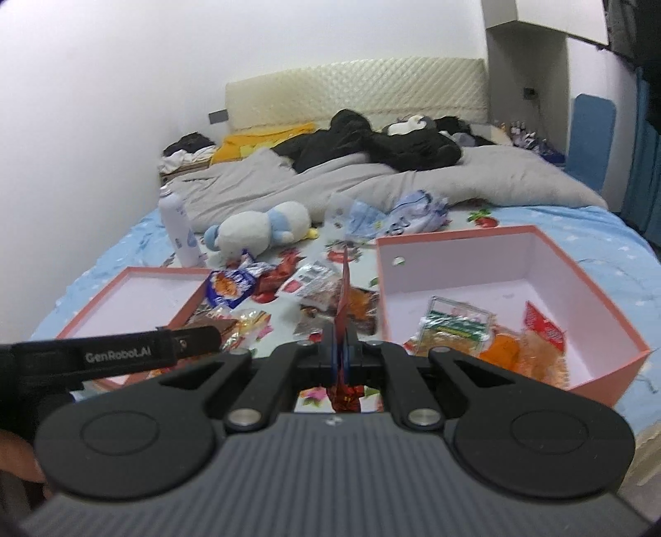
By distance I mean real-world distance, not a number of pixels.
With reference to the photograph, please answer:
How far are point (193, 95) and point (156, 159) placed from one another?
1.978ft

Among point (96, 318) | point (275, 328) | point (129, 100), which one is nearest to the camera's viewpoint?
point (275, 328)

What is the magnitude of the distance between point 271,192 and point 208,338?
0.766m

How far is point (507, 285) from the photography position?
0.521 meters

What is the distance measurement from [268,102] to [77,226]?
4.737 feet

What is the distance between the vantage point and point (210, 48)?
1.752 m

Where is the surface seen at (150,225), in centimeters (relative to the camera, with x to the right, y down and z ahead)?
(-72.7, -11.9, 104.9)

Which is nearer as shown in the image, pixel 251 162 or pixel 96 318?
pixel 96 318

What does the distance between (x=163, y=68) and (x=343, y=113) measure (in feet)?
5.140

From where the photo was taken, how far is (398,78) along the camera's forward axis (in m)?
1.735

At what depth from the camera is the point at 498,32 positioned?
1435 millimetres

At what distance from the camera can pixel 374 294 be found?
0.554m

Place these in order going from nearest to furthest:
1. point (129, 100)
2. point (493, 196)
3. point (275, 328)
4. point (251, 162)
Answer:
point (275, 328) < point (493, 196) < point (251, 162) < point (129, 100)

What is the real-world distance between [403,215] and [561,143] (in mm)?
1655

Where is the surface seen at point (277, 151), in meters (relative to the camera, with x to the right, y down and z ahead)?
(-0.268, -0.479, 1.338)

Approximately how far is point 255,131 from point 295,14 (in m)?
0.912

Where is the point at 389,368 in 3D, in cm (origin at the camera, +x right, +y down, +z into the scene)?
(1.5, 3.2, 8.3)

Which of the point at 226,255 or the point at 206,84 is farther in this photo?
the point at 206,84

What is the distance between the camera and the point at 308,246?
2.446 ft

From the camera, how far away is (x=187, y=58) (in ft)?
5.859

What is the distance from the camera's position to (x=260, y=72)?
6.074ft

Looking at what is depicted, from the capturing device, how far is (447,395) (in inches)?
2.84

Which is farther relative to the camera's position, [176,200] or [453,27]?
[453,27]
